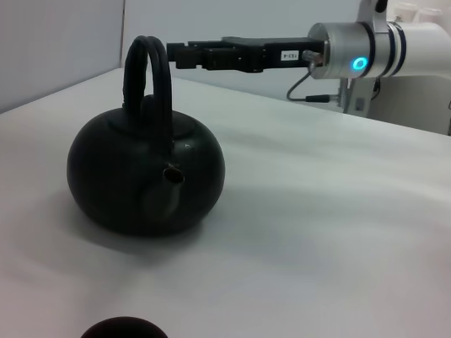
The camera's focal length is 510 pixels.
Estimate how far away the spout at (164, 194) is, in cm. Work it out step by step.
True size ~ 2.4 cm
Opposite edges: (152, 184), (177, 205)
Size in the image = sqrt((177 - 152)**2 + (205 - 184)**2) = 33 px
Distance from the camera = focal length * true size / size in the image = 510 * 2.4 / 33 = 37.1 cm
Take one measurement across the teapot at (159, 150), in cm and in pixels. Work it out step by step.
True size ~ 11.9 cm
Opposite edges: (99, 114), (222, 188)
Size in the image = sqrt((222 - 99)**2 + (188 - 114)**2) = 144 px
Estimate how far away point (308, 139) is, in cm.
68.7
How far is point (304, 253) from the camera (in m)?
0.43
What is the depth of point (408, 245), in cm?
46.1
